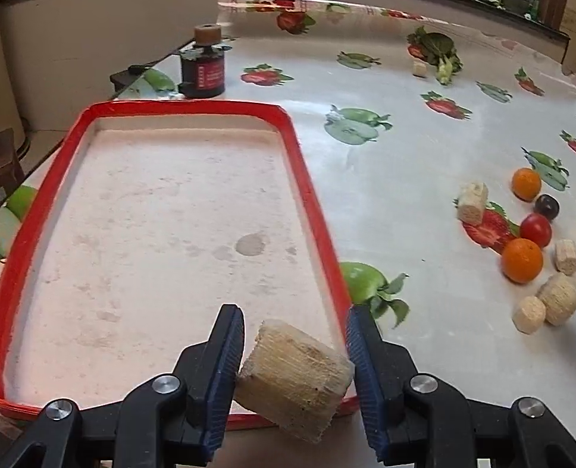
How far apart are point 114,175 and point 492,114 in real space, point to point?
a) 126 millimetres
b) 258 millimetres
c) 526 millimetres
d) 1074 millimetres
c)
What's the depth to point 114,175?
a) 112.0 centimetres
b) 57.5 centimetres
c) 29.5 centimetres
c)
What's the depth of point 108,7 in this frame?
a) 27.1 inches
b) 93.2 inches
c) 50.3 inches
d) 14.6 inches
c)
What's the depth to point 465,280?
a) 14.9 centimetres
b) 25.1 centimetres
b)
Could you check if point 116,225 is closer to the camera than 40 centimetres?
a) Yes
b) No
a)
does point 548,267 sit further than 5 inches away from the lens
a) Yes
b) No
a)
